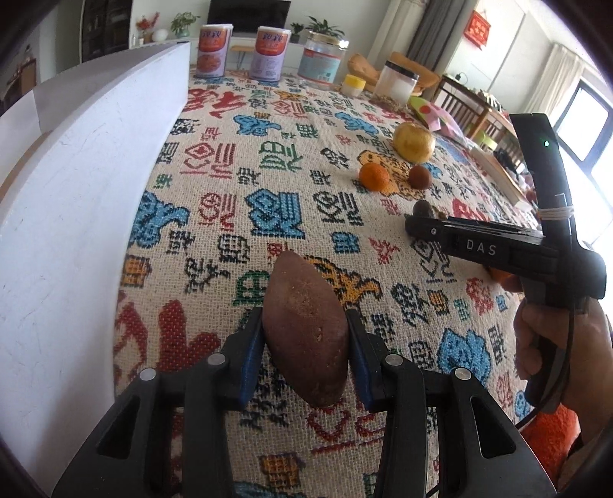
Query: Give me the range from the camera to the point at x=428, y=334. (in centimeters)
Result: 15.3 centimeters.
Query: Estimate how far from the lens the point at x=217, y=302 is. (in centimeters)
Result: 13.2 centimeters.
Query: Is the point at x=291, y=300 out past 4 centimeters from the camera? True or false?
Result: True.
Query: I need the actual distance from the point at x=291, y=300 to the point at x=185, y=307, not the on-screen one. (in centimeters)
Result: 7.2 centimeters.
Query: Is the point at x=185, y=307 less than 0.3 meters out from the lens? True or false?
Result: True.
